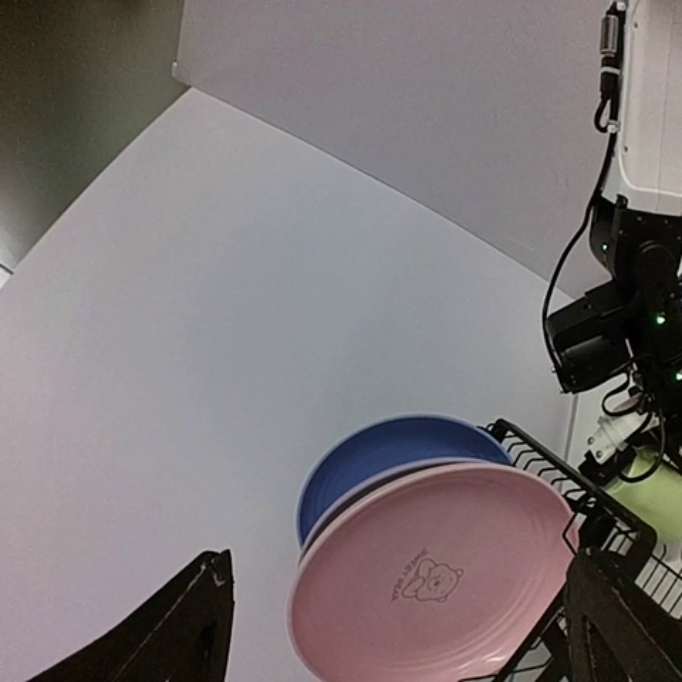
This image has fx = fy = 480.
Q: which way should the gripper go, right or left, to line up with the pink plate at x=434, y=576?
A: right
Q: moving the gripper 20 cm forward: do the fingertips end up short of the pink plate at x=434, y=576? Yes or no?
A: no
Q: Moving the pink plate at x=434, y=576 toward the blue bowl at x=395, y=444: up or down, as seen in the picture?
A: up
Q: Would the fingertips move past the blue bowl at x=395, y=444 with the gripper advancing 40 cm? Yes or no?
A: yes
